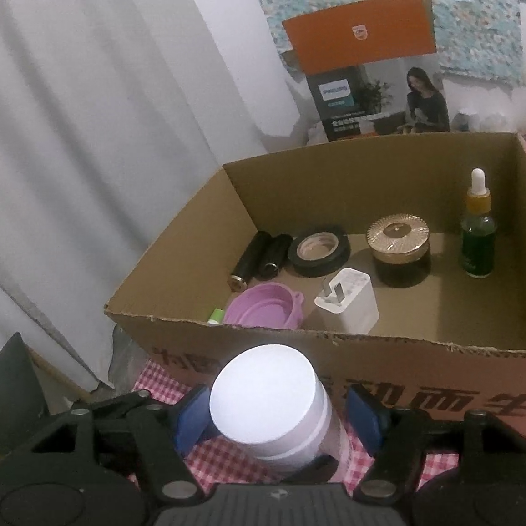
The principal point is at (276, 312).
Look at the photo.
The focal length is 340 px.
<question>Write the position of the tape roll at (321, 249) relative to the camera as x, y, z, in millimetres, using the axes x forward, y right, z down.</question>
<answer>(340, 40, -61)</answer>
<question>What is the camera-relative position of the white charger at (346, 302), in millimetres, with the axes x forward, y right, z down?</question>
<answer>(232, 45, -5)</answer>
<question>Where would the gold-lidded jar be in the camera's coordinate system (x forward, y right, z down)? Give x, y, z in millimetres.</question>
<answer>(256, 94, -50)</answer>
